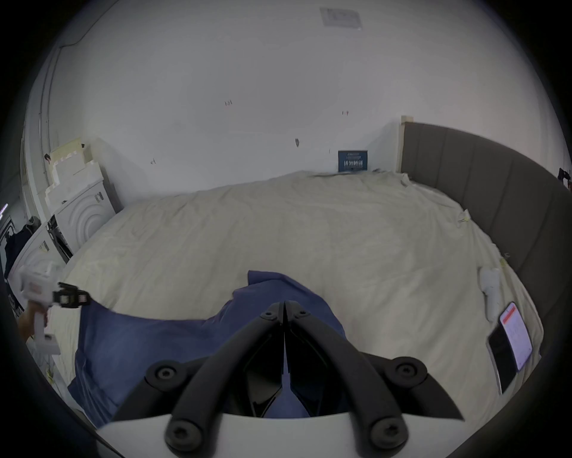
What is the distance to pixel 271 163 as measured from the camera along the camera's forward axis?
901mm

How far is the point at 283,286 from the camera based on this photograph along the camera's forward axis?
283mm

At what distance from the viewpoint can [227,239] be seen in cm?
45.0

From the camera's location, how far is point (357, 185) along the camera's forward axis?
65.6 cm

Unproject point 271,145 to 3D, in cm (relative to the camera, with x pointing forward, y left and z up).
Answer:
(84.1, 8.0, 45.6)

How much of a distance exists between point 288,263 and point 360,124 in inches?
33.26

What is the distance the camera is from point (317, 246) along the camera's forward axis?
383 mm

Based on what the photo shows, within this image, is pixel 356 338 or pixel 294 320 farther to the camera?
pixel 356 338

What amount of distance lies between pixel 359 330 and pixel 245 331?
0.22 m

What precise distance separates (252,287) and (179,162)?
1016 mm

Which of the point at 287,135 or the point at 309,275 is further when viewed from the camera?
the point at 287,135

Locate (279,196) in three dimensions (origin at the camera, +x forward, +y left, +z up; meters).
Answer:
(0.645, 0.025, 0.126)

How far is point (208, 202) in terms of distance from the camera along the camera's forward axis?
27.75 inches

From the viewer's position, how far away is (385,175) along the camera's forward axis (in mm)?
715

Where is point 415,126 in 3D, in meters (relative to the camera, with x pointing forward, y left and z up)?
(0.548, -0.612, 0.489)

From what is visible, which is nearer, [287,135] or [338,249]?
[338,249]

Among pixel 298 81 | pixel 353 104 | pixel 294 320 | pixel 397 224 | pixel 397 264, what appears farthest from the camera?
pixel 353 104

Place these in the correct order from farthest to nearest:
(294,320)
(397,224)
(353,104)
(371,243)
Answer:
(353,104), (397,224), (371,243), (294,320)

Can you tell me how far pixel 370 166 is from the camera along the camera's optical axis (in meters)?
0.87

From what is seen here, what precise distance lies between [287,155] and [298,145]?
83 mm

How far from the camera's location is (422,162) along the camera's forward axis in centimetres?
55.2

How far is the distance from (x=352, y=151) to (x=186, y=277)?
3.121ft

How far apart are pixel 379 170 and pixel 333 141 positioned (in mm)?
297
